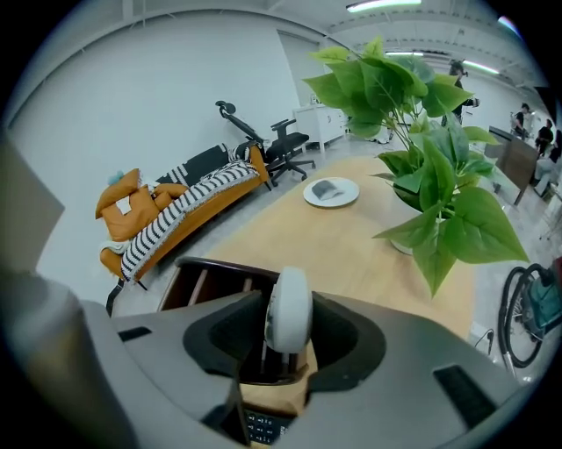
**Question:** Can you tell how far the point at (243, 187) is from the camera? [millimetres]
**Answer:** 1165 millimetres

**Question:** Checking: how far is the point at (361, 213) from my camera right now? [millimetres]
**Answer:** 271 millimetres

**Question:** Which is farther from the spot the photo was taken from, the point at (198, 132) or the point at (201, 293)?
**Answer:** the point at (198, 132)

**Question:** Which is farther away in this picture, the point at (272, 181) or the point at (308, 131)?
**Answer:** the point at (308, 131)

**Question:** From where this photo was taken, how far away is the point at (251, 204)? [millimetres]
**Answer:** 1350 millimetres

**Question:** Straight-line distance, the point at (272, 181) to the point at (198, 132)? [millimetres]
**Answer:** 1057 millimetres

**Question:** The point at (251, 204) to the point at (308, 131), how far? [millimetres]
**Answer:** 1659 millimetres

